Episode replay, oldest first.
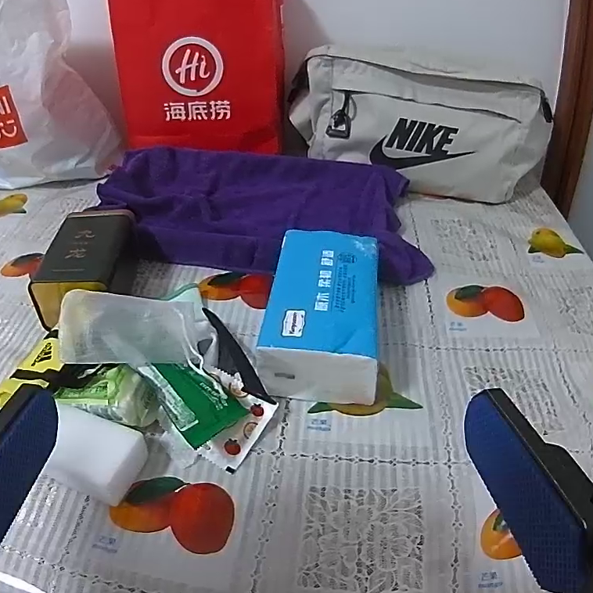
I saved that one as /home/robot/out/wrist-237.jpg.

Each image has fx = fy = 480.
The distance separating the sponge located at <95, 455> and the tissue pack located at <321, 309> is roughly 7.7 in.
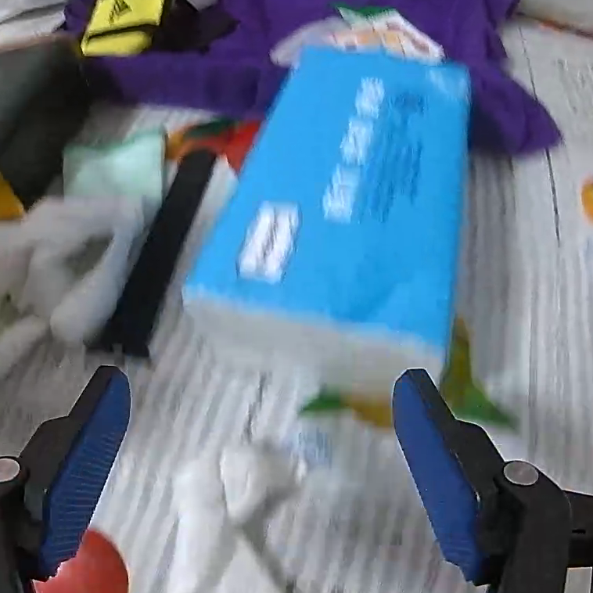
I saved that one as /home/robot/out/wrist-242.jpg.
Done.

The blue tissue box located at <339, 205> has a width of 3.3 in.
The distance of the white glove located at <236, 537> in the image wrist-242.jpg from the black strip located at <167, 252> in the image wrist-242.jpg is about 5.4 in.
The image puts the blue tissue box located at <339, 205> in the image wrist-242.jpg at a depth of 6.4 in.
